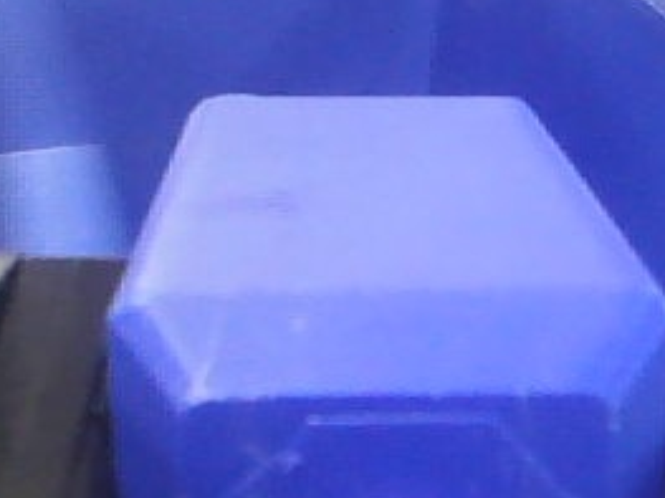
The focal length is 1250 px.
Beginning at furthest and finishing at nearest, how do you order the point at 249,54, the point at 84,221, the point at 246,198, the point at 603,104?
the point at 249,54, the point at 84,221, the point at 603,104, the point at 246,198

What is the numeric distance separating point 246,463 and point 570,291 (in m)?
0.028

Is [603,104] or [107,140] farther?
[107,140]

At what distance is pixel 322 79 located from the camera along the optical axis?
704mm

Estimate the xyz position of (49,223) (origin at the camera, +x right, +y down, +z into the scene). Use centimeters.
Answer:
(-14.2, -1.3, 63.3)

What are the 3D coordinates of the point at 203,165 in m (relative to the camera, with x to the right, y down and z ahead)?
(-0.013, -0.008, 0.127)

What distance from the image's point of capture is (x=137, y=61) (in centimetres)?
67.1

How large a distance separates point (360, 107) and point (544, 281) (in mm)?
54

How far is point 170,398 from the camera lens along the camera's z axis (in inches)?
3.58

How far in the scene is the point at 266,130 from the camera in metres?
0.139

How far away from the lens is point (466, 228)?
0.363ft

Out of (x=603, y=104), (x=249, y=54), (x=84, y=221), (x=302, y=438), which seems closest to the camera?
(x=302, y=438)

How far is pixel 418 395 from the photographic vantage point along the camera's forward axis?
3.52 inches

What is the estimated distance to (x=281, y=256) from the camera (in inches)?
4.14

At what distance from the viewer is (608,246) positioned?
0.107 m

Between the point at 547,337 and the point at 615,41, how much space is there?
44.2 cm

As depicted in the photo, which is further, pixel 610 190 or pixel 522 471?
pixel 610 190

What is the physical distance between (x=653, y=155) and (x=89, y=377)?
0.425 meters

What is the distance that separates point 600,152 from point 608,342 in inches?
17.98

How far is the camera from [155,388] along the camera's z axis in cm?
9.3

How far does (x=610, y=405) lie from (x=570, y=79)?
19.12 inches

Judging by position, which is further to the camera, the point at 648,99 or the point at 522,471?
the point at 648,99

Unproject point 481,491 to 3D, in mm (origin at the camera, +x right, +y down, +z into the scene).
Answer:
(11, 17, 91)
